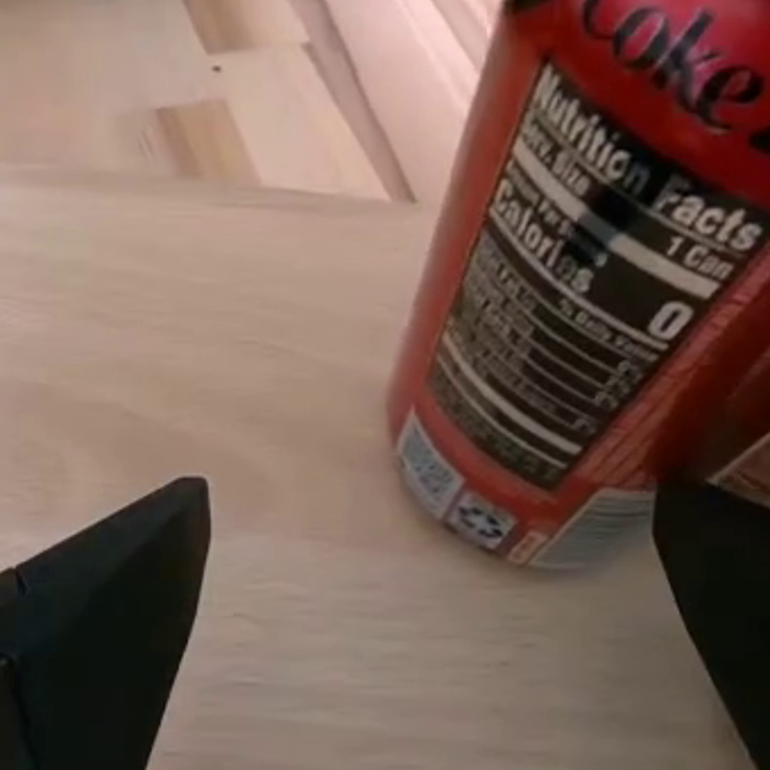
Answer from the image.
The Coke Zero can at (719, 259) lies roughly 2 in from the fingertips.
